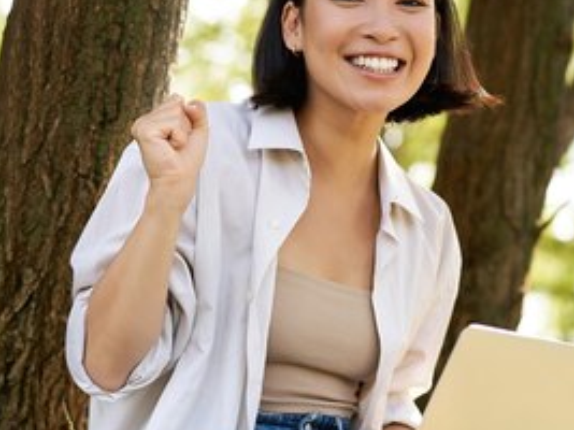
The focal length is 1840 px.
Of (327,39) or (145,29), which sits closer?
(327,39)

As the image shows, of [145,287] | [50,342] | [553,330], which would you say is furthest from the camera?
[553,330]

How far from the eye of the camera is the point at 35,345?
190 inches

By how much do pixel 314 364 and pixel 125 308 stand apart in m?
0.54

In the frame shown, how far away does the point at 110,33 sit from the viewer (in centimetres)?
492

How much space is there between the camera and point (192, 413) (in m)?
3.76

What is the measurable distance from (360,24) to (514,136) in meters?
2.83

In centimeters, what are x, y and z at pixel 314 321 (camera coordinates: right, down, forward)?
(6, 23, 392)

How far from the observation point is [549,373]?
11.4ft

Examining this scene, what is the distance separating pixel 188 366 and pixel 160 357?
77 mm

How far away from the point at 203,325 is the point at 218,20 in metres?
16.0

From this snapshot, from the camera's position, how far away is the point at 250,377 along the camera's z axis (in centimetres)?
375

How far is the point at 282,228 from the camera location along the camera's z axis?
386cm

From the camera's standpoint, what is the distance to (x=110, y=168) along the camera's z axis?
495 centimetres

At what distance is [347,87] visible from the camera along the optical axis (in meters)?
3.99

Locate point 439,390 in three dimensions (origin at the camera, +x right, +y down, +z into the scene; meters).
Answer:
(0.28, 0.32, 3.36)

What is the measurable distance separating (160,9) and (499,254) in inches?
85.9

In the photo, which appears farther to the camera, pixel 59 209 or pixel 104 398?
pixel 59 209

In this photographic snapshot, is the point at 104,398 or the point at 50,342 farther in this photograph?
the point at 50,342

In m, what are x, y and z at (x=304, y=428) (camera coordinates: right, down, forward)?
(0.04, 0.45, 3.87)

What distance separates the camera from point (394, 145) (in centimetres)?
1793

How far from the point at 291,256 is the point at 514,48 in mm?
2977

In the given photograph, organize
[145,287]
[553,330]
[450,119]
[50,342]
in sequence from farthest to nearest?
[553,330], [450,119], [50,342], [145,287]
